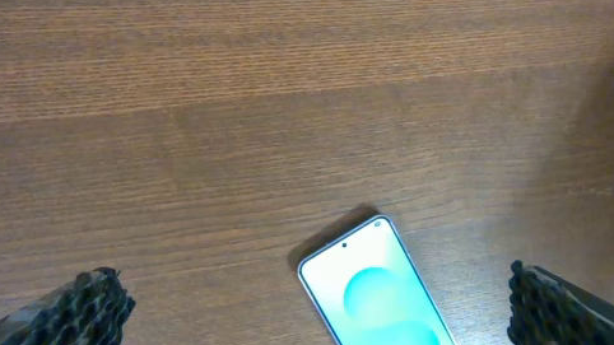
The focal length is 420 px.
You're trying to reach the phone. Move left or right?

Right

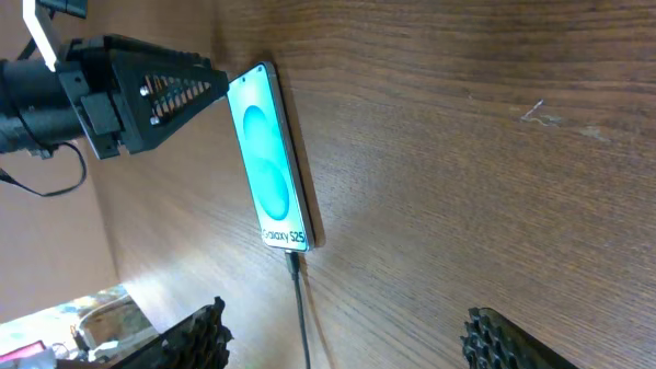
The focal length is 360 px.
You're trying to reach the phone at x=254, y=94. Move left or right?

Left

